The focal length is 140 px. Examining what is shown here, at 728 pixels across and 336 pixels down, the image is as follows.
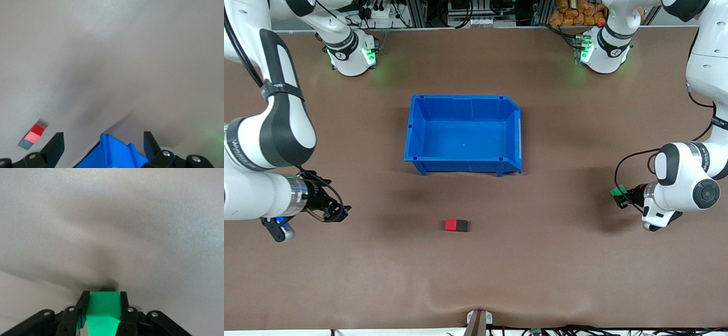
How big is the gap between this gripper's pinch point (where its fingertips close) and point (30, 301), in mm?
100

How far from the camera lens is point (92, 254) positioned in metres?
0.15

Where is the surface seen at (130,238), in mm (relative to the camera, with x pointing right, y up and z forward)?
(18, 15, 139)

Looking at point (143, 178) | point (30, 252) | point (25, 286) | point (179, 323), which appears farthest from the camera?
point (179, 323)

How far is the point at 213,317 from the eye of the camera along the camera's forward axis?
18.4 centimetres

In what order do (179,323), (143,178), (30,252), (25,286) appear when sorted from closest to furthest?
(143,178), (30,252), (25,286), (179,323)

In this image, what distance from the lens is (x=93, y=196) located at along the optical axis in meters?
0.12

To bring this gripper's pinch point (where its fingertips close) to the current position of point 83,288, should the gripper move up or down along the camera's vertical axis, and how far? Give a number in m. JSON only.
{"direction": "up", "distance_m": 0.019}

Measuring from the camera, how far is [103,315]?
131mm

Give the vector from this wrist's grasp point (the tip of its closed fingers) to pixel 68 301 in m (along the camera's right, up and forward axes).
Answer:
(-0.047, 0.000, 0.012)

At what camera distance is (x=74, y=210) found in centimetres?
12.8

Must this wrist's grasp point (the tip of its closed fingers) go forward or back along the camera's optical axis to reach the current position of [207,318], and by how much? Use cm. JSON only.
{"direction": "forward", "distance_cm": 2.1}

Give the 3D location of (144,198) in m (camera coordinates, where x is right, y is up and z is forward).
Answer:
(0.028, 0.050, 0.122)

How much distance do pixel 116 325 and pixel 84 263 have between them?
7.4cm

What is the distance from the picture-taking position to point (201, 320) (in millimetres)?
188

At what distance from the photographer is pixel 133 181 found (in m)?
0.12

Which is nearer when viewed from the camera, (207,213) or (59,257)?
(207,213)

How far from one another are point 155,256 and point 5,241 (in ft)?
0.53

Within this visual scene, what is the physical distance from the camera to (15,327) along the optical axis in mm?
93

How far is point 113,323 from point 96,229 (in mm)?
96

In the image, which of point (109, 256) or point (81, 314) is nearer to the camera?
point (81, 314)

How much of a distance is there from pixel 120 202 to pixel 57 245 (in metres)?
0.08

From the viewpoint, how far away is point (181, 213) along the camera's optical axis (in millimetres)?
127

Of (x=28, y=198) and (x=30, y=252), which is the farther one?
(x=30, y=252)

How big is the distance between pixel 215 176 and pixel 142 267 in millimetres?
104

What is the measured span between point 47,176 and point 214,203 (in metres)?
0.15

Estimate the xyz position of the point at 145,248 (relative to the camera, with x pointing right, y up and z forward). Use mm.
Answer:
(35, 5, 143)
